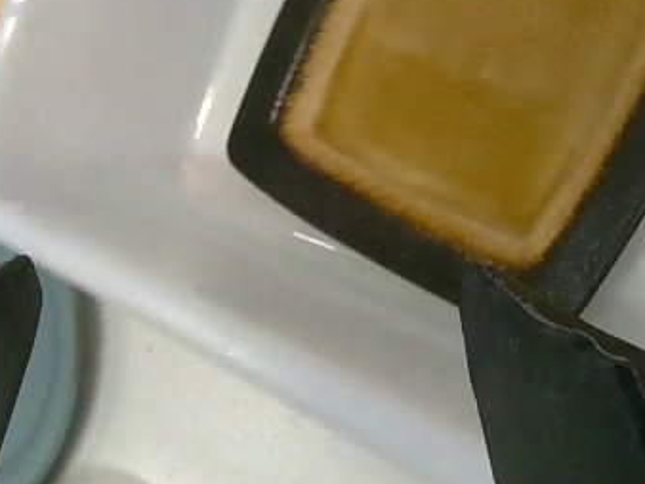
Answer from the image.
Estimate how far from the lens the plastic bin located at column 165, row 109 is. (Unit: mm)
About 408 millimetres from the camera.

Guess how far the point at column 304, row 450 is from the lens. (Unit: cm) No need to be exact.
Looks like 37 centimetres.

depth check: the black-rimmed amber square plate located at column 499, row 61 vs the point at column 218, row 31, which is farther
The farther one is the point at column 218, row 31.

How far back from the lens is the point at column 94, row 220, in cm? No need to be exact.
Depth: 34 centimetres.

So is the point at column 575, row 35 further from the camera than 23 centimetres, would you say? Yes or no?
yes

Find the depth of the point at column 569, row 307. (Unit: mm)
Approximately 288 millimetres.

